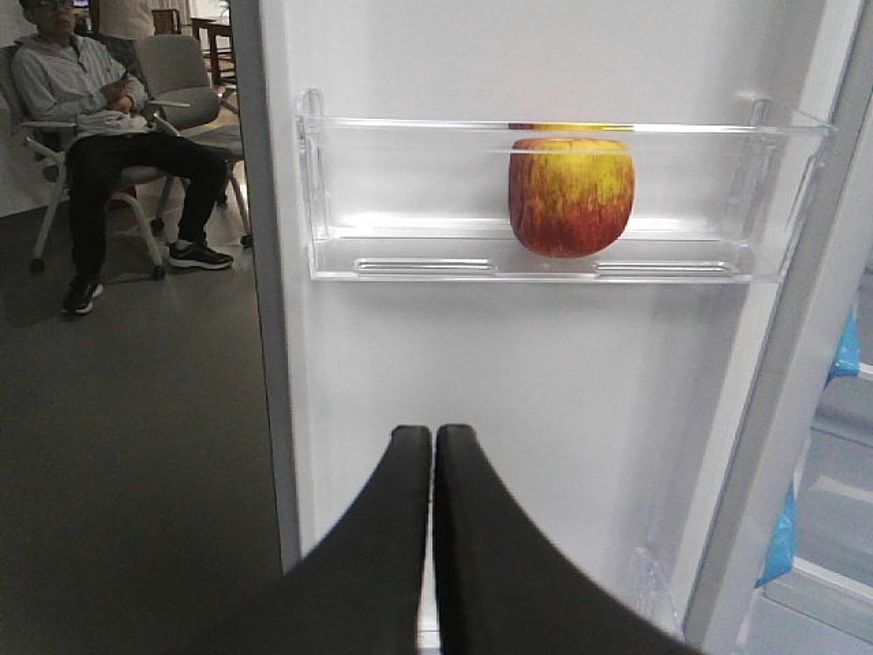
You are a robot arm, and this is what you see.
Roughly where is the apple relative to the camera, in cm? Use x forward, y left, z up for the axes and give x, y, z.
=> (34.1, -6.7, 6.0)
